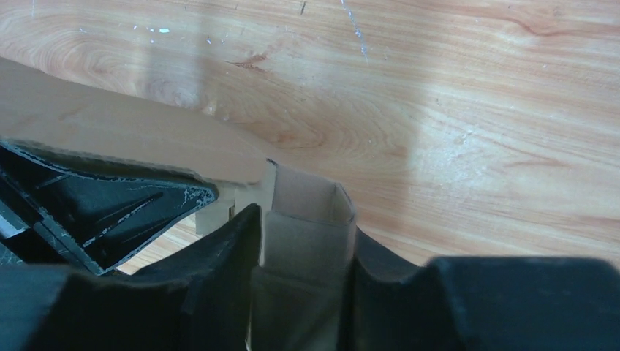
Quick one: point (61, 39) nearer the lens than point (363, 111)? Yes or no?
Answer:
No
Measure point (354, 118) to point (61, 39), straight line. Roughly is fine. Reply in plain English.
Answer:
25 centimetres
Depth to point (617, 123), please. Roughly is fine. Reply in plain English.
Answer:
Depth: 15 centimetres.
